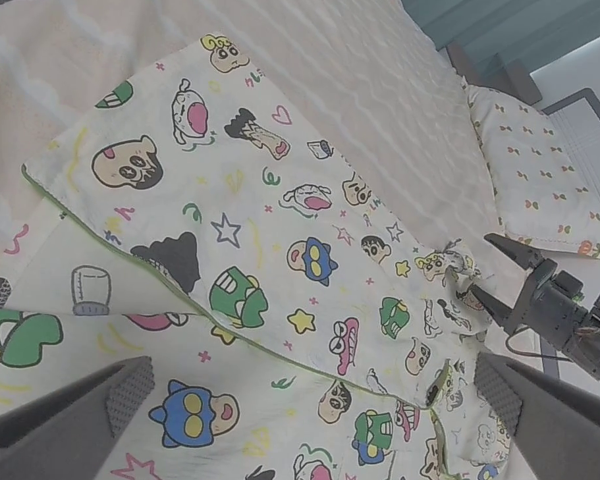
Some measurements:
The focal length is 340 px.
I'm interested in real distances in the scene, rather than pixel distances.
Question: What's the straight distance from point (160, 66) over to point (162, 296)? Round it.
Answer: about 7 in

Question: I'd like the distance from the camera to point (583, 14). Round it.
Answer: about 41 in

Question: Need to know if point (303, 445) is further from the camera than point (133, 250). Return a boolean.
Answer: true

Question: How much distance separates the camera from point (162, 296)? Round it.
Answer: about 8 in

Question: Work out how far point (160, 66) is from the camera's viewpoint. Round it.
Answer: about 9 in

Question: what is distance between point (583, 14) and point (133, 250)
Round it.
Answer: about 75 in

